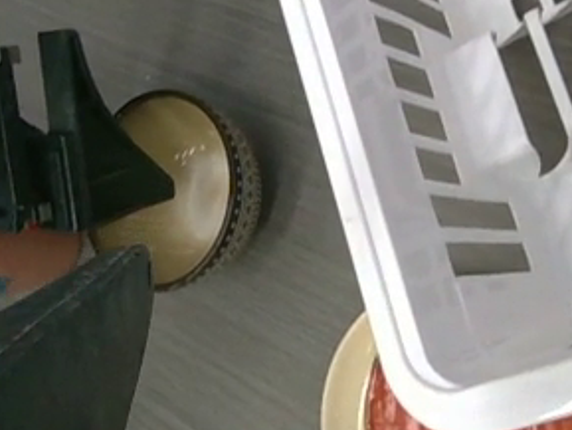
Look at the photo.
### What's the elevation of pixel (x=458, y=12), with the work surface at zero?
Its height is 0.022 metres.

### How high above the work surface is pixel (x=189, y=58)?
Its height is 0.000 metres.

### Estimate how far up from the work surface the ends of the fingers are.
The drop is 0.277 metres.

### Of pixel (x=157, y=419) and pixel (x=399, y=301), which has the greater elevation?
It's pixel (x=399, y=301).

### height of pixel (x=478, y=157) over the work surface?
Its height is 0.059 metres.

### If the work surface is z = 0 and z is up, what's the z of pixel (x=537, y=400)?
It's 0.146 metres up.

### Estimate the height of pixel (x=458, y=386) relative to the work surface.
It's 0.144 metres up.

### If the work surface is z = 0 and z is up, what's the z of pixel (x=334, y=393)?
It's 0.016 metres up.

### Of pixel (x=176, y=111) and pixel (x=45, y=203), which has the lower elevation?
It's pixel (x=176, y=111).

